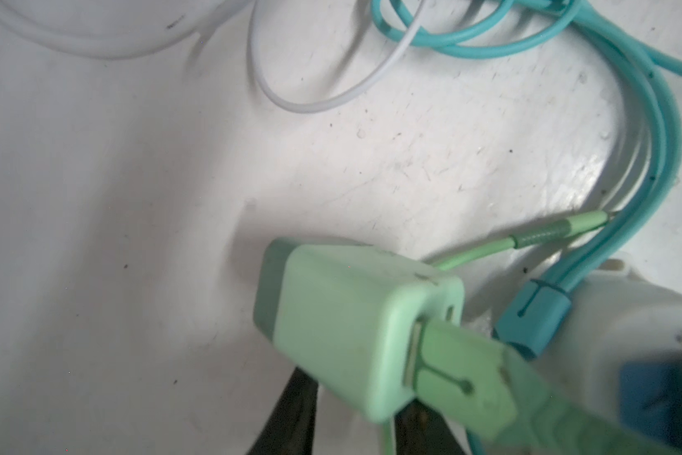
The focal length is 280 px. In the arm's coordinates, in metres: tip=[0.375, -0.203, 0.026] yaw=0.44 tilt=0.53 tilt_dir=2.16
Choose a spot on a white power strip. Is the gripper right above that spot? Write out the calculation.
White power strip: at (644, 324)
Where the gripper would land: (352, 343)
Offset right in the image ≈ 0.082 m
Offset up in the image ≈ 0.019 m
Image right, in the arm's axes = (cos(yaw), sin(yaw)) = (cos(0.44), sin(0.44)) = (0.905, 0.426)
Image up, in the arm's axes = (-sin(yaw), cos(yaw)) = (-0.426, 0.905)
Move = offset right · image right + offset up · image up = 0.082 · (0.905, 0.426) + 0.019 · (-0.426, 0.905) = (0.066, 0.052) m
Goal = tip + move = (0.375, -0.203) + (0.066, 0.052) = (0.441, -0.151) m
Length of the move = √(0.066² + 0.052²) = 0.084 m
Lined up (within 0.02 m)? 0.084 ≥ 0.02, so no
